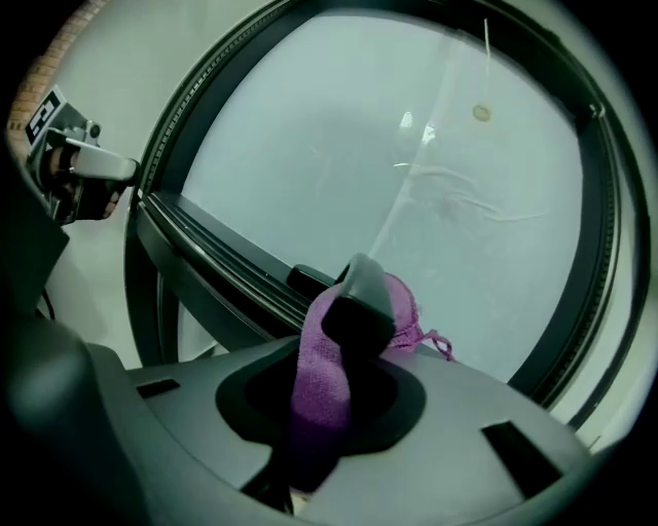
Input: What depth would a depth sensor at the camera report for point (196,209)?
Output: I'd say 22.7 cm.
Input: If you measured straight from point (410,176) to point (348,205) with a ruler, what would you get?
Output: Around 8.6 cm.
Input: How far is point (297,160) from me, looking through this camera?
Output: Roughly 18.9 cm from the viewpoint.
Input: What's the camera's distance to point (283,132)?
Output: Looks like 18.9 cm.
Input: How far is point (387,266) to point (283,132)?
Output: Roughly 24.5 cm.
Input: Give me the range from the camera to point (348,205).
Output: Close to 18.3 cm.
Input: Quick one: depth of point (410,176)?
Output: Close to 16.2 cm.
